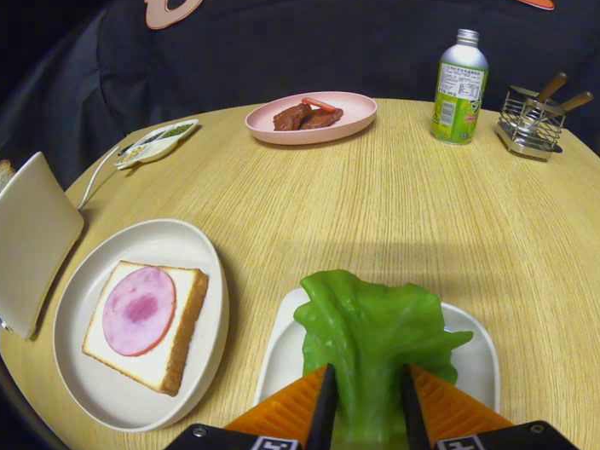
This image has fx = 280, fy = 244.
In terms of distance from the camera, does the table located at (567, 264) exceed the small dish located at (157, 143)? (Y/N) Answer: N
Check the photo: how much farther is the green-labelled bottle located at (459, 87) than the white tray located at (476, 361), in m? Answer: about 0.136 m
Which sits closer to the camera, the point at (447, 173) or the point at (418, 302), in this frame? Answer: the point at (418, 302)
